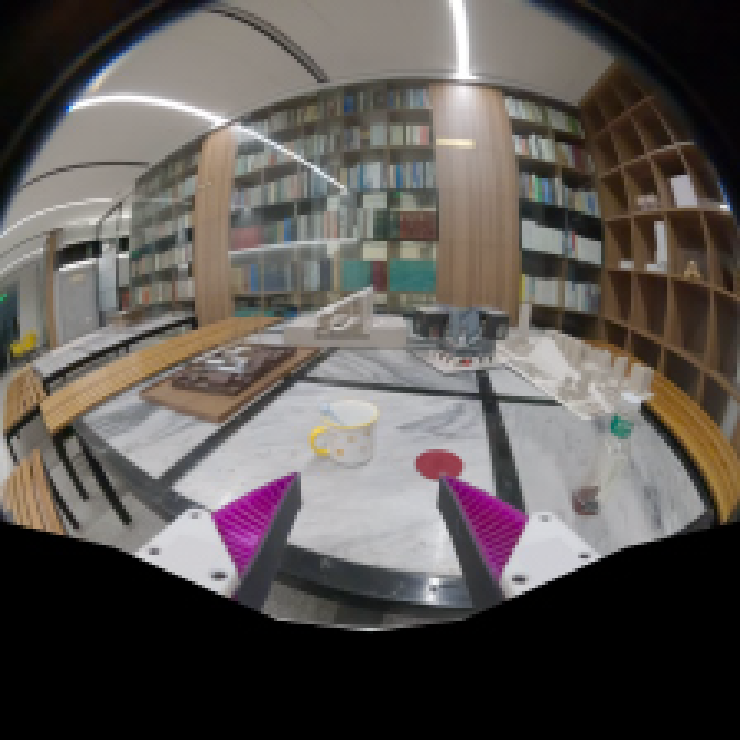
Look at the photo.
1. How far away from the viewer does the flat wooden tray at (232, 374) sit (centimeters)? Tell me briefly.
About 77.3 cm.
2. Is the table tall bookshelves at (348, 206) nearer than 500 cm to the camera or not?
Yes
3. The pale yellowish cup at (341, 431) — depth (centimeters)? Answer in a sentence.
I'd estimate 47.3 cm.
4. the depth at the surface at (388, 305) (centimeters)? Tell me briefly.
Somewhere near 260.9 cm.
5. Give me the range from the camera to the surface at (361, 394). Report lengths in centimeters. Answer in a sentence.
That's 79.3 cm.
6. What is the distance between the pale yellowish cup at (341, 431) and the table tall bookshelves at (348, 206), measured point to point (centimeters)? Answer in a sentence.
I'd say 251.1 cm.
